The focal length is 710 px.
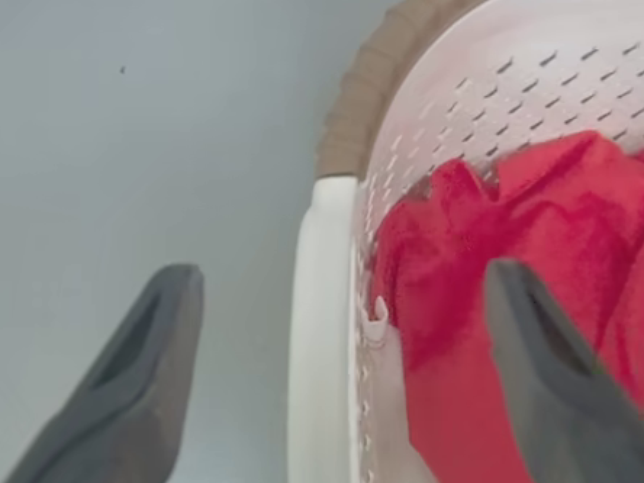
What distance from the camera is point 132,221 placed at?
27.0cm

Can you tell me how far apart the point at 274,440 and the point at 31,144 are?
5.62 inches

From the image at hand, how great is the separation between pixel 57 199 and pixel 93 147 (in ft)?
0.078

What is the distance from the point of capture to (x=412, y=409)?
0.786 ft

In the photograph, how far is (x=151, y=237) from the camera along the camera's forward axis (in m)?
0.270

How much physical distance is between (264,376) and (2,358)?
0.094m

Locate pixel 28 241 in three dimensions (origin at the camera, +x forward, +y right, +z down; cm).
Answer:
(26.6, -10.8, 0.0)

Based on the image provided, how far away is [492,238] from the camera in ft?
0.776

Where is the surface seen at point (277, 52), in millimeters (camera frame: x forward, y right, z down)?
(284, -18, -75)

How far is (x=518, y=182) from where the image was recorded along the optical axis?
23.5 cm

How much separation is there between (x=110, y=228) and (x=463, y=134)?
135mm

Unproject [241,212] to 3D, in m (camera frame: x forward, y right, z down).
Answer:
(0.275, -0.031, -0.011)

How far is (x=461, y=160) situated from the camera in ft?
0.781

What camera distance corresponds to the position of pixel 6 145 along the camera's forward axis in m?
0.269

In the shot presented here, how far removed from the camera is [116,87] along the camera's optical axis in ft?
0.905

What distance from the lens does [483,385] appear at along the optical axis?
233 millimetres

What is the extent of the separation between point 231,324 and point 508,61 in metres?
0.138

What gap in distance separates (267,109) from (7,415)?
14.7cm
